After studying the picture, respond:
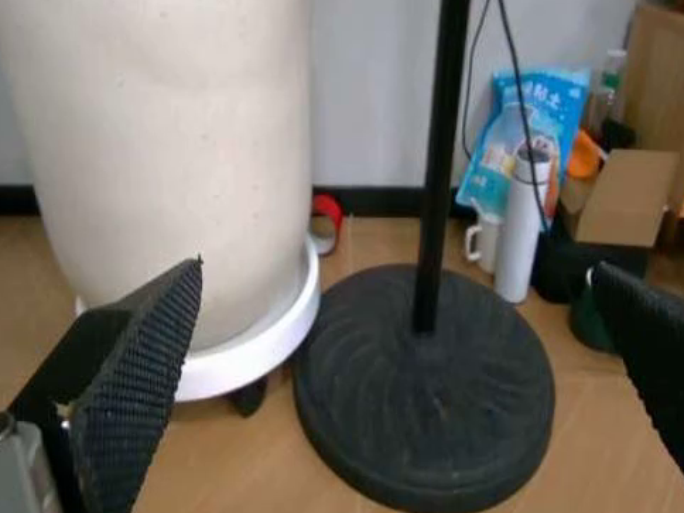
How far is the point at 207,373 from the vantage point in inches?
25.59

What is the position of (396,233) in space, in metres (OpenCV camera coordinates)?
(0.132, -0.041, 1.102)

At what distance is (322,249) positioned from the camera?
103.6cm

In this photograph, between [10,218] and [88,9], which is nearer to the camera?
[88,9]

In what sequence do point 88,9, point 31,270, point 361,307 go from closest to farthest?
point 88,9 < point 361,307 < point 31,270

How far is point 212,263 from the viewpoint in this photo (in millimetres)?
587

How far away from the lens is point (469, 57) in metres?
1.012

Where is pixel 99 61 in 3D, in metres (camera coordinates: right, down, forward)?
(-0.250, -0.151, 0.472)

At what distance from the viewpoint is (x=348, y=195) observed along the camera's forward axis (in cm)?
112.7

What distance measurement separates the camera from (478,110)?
3.464ft

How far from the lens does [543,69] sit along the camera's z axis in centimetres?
95.3

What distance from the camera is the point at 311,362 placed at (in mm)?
733

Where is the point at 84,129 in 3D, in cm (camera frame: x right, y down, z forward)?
(-28.3, -10.5, 50.3)

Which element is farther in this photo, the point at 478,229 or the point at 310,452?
the point at 478,229

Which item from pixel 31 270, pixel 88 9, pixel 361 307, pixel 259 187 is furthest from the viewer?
pixel 31 270

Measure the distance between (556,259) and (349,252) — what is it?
16.99 inches

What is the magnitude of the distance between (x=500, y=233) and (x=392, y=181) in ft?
1.037

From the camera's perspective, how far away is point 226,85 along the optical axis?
1.697 ft

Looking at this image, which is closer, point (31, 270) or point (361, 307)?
point (361, 307)

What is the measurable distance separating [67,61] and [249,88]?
188mm

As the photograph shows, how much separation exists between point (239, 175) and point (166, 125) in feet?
0.317

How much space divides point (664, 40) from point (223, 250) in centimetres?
86.9

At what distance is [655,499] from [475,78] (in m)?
0.704
